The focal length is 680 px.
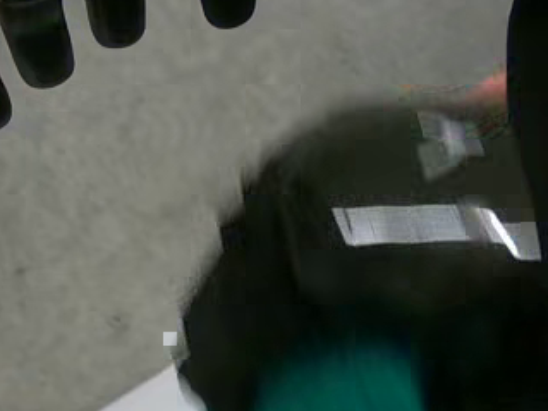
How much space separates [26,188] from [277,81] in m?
0.384

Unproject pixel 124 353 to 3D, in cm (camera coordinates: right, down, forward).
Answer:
(-16.3, 16.1, 71.8)

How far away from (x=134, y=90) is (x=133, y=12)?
2.027 feet

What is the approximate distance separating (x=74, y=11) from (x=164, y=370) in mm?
396

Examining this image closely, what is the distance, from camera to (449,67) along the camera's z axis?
3.933 feet

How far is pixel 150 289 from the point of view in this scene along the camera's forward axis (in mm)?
750

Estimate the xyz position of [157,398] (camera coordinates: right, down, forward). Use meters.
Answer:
(-0.118, 0.194, 0.659)

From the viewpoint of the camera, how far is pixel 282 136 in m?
0.913

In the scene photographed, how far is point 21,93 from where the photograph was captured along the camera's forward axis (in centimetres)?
67.5

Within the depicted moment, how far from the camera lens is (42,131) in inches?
27.04

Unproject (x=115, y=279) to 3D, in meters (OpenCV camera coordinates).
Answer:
(-0.172, 0.080, 0.721)

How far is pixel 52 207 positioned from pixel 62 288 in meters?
0.083

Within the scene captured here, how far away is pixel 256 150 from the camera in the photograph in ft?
2.884

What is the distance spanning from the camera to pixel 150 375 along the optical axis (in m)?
0.735

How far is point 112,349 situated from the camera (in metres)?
0.709

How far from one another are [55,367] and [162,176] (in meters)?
0.246

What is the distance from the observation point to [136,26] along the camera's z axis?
171 mm
